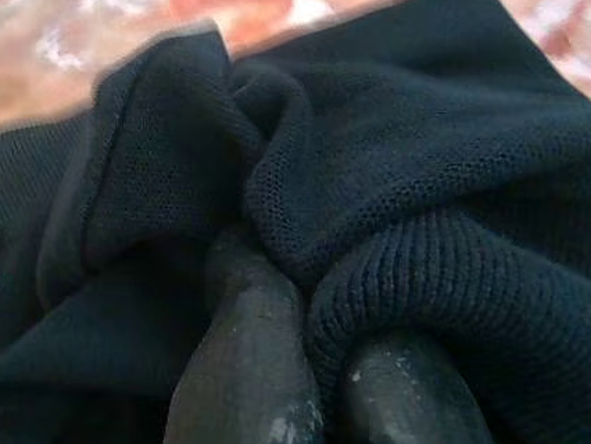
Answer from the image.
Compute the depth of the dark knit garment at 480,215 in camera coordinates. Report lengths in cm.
7.9 cm

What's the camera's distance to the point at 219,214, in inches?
3.8 in

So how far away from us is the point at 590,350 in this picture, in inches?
2.6 in

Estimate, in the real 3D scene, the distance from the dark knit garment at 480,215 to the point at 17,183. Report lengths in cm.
11.0 cm

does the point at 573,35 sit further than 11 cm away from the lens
Yes

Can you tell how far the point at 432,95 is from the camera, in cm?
10.0 cm

